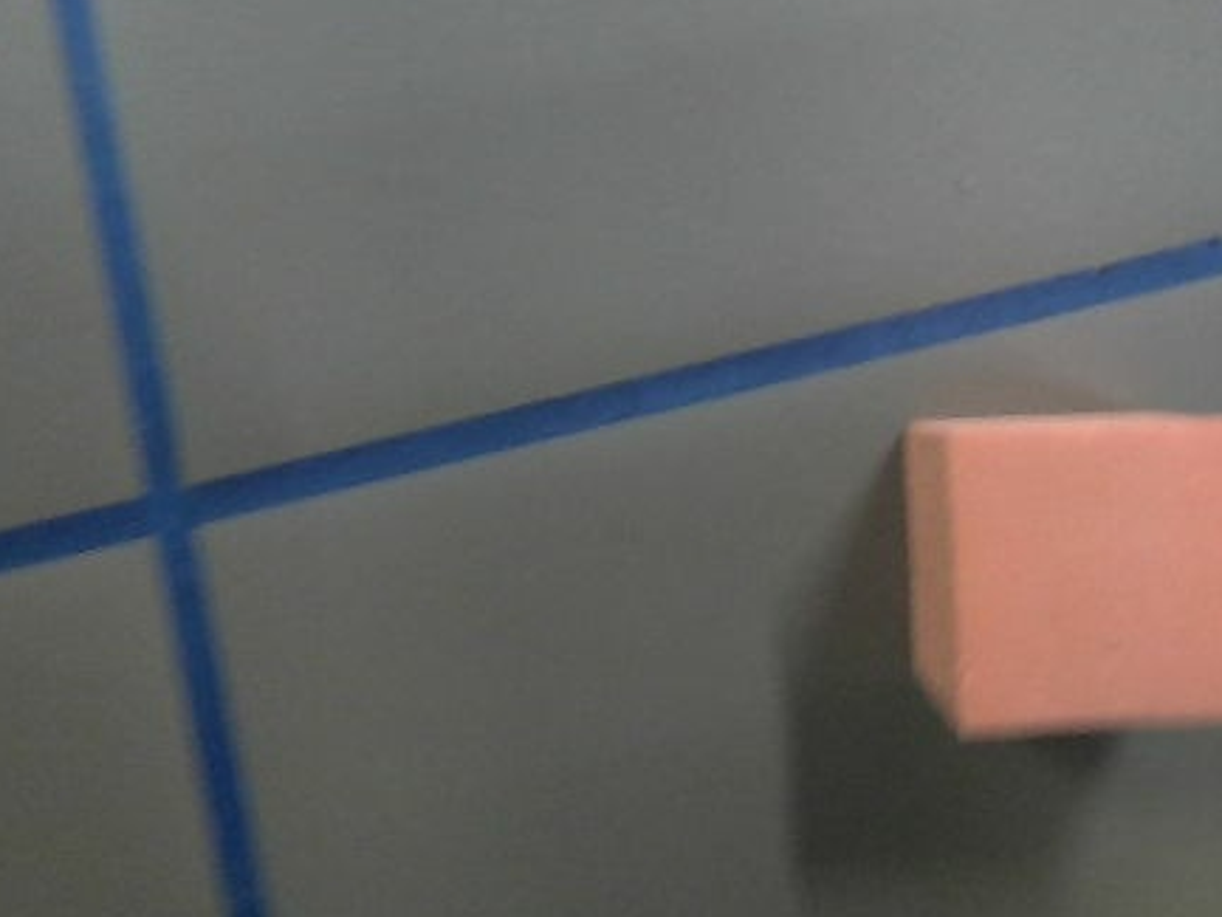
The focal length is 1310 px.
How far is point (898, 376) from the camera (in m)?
0.33
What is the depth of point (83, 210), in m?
0.32
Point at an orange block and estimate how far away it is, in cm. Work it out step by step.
Location: (1082, 591)
Edges: (1074, 415), (1088, 730)
Apparent size = √((1088 − 1074)² + (730 − 415)²) = 315 px
Physical size ≈ 6.3 cm
Distance from the camera = focal length × physical size ÷ apparent size = 1310 × 6.3 ÷ 315 = 26.2 cm
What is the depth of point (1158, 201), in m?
0.34
